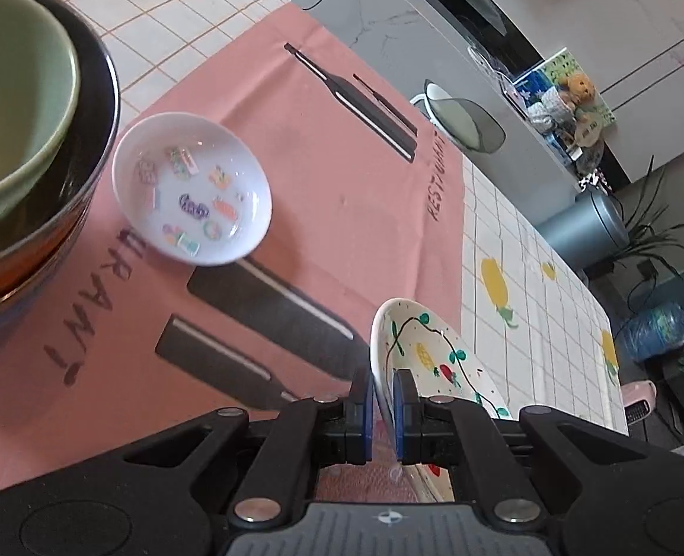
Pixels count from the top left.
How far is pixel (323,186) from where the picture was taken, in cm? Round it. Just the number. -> 33
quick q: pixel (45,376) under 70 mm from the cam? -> no
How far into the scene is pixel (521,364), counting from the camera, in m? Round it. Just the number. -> 0.41
